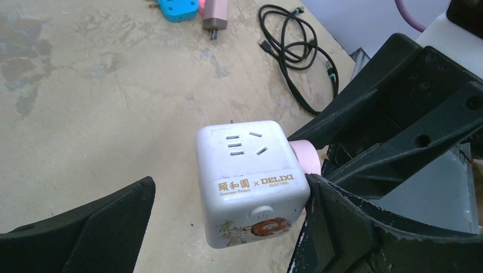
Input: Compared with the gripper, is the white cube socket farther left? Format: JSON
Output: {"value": false}
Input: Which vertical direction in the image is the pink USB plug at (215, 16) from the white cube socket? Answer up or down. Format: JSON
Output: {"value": "up"}
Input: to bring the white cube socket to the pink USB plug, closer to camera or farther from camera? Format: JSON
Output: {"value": "farther"}
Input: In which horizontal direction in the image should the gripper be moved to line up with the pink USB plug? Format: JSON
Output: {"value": "left"}
